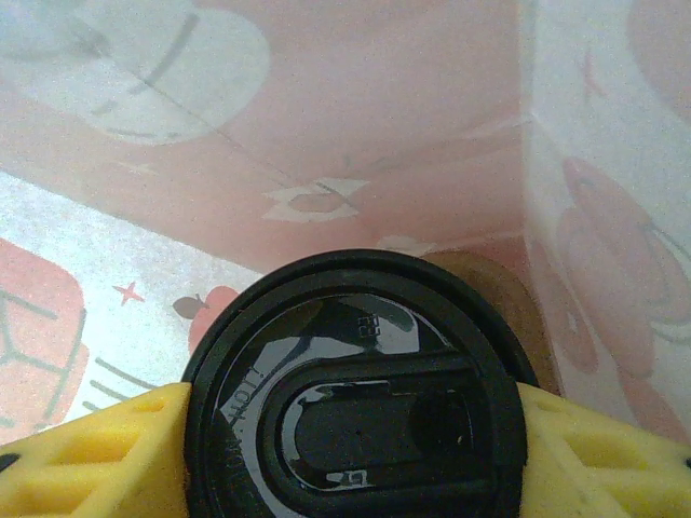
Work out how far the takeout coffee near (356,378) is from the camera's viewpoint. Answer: 0.090 m.
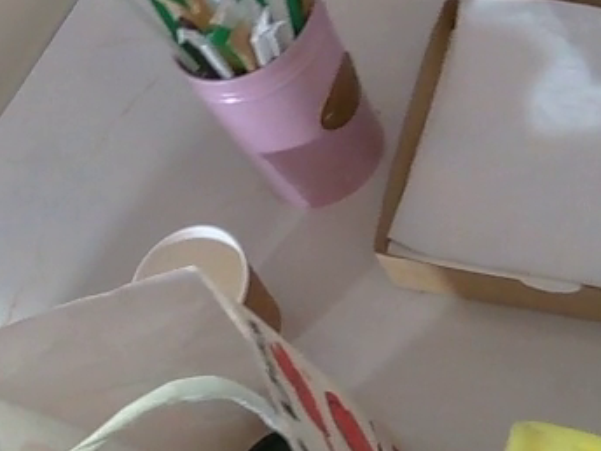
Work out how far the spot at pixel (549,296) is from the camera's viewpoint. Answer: 0.410 m.
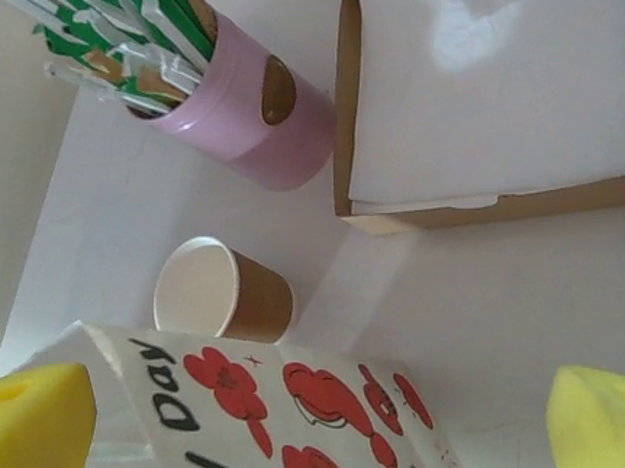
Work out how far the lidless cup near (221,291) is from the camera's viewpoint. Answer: 0.440 m.
